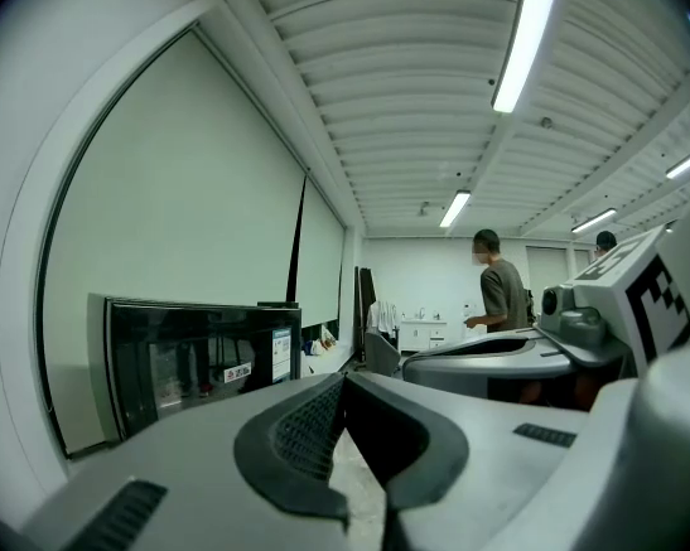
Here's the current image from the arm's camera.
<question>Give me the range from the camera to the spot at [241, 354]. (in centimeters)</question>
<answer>About 30 cm.</answer>
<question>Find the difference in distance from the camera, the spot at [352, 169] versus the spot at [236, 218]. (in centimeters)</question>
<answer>About 140 cm further away.</answer>
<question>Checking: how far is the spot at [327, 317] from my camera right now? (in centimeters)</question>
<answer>About 307 cm.</answer>
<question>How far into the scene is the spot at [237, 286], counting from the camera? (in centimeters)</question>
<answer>127 cm, roughly.</answer>
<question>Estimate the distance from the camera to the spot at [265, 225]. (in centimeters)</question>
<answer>Somewhere near 155 cm.</answer>
